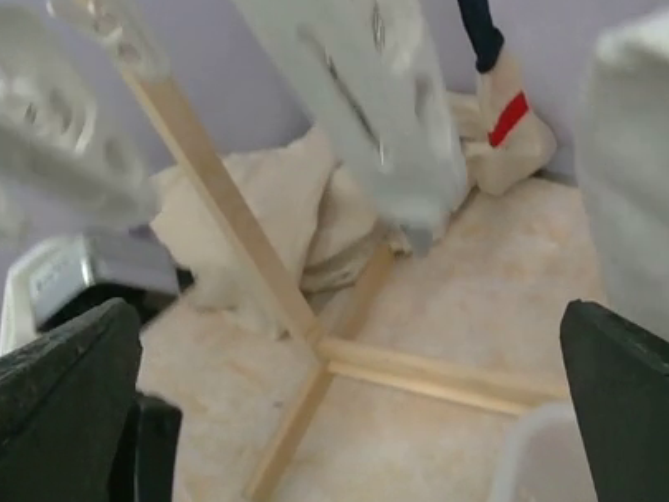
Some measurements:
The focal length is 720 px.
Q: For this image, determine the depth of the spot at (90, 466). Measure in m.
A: The camera is 0.125 m from the spot at (90, 466).
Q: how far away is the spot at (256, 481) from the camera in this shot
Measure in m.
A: It's 0.583 m away.
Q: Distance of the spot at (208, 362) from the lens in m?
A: 0.727 m, roughly.
